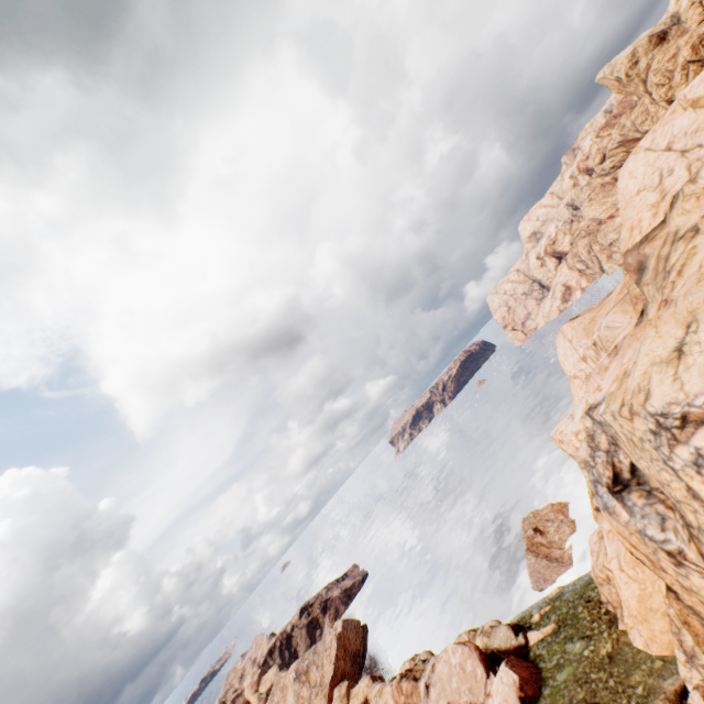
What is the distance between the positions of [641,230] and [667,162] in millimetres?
5650

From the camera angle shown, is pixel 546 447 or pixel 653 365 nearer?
pixel 653 365

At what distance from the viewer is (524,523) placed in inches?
2180

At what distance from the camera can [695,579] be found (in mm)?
13422

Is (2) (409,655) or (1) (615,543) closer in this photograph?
(1) (615,543)

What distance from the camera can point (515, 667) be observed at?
32.5 metres

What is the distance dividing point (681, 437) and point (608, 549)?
23.6 meters

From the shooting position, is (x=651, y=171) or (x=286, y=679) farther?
(x=286, y=679)

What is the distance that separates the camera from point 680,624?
20.0 m

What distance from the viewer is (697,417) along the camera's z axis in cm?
1125

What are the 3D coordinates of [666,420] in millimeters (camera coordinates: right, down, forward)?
(10881, 2382, 12195)

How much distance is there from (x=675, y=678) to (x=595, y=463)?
17237mm

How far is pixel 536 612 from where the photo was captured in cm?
4156

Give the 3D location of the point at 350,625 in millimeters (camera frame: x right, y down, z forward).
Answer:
(-336, 55718, 71750)

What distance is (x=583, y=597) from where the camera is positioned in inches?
1432

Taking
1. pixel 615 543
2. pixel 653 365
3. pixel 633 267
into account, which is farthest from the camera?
pixel 615 543

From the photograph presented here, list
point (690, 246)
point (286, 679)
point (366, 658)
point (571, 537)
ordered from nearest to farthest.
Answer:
point (690, 246) → point (571, 537) → point (366, 658) → point (286, 679)

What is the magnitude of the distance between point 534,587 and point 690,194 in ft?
153

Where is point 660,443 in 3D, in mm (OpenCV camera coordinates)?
(10936, 3256, 12477)

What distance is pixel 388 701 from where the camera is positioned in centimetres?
3694

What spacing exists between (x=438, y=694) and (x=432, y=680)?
1323 millimetres

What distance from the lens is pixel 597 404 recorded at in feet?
53.3

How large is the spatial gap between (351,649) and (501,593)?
36129mm
